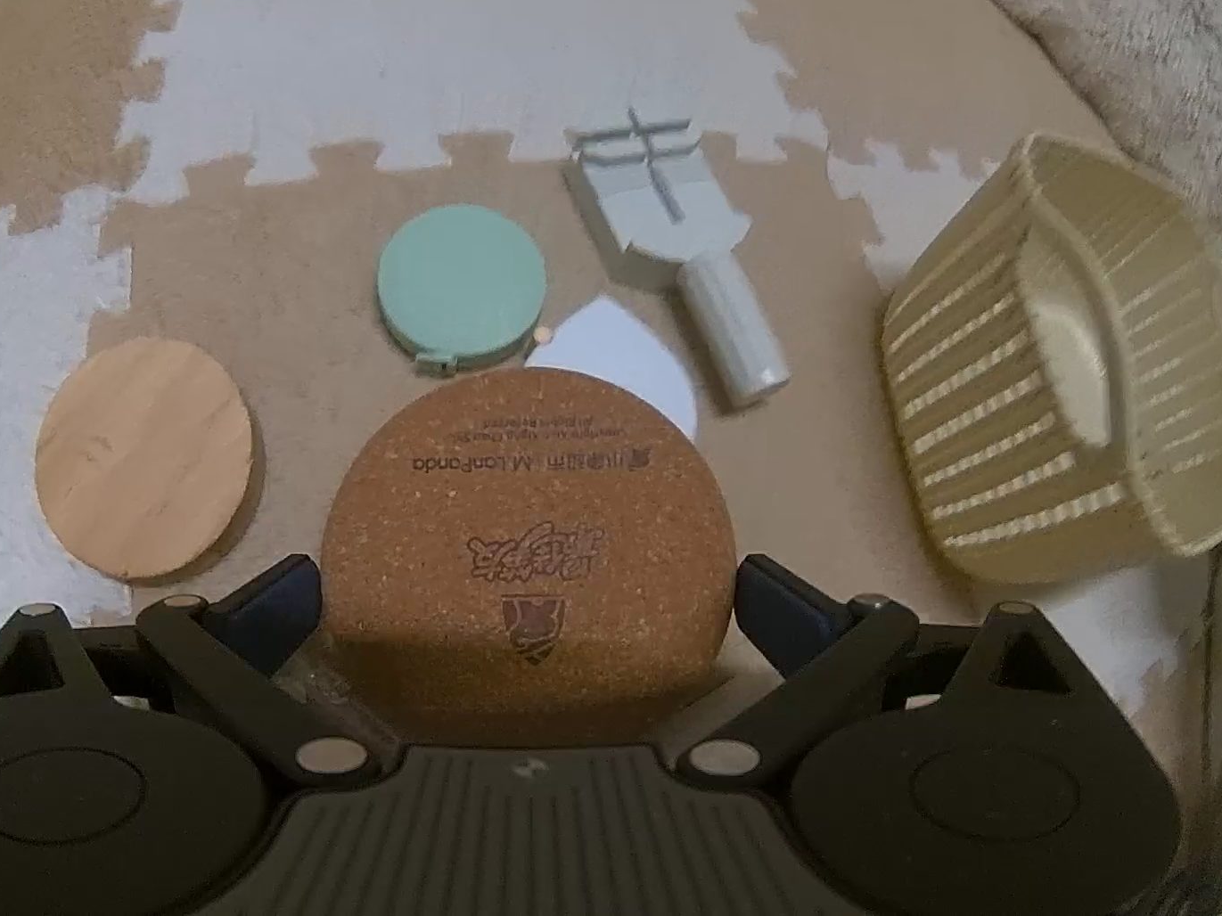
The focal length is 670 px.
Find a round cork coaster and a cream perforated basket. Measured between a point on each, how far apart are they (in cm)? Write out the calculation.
Round cork coaster: pixel (531, 556), depth ≈ 13.5 cm
Cream perforated basket: pixel (1062, 347), depth ≈ 24.7 cm
Gap across the image ≈ 26.8 cm
Depth gap = 24.7 − 13.5 = 11.2 cm
Straight-line distance = √(gap across the image² + depth gap²) = √(26.8² + 11.2²) = 29.0 cm
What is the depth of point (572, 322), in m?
0.190
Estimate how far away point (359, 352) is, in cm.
19.3
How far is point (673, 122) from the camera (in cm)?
21.6
